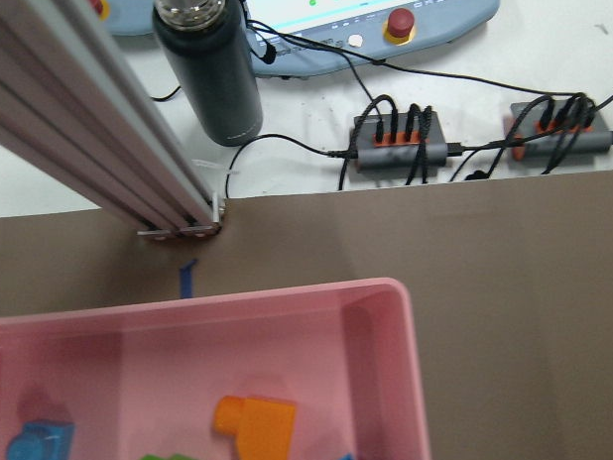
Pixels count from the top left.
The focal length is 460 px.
In this photo, of the surface at <226, 245> and the surface at <513, 38>, the more distant one is the surface at <513, 38>.
The real-world distance between the surface at <577, 62> and the surface at <164, 451> is approximately 59.6 centimetres.
Of the surface at <429, 225> and the surface at <413, 381>, the one with the larger depth is the surface at <429, 225>.
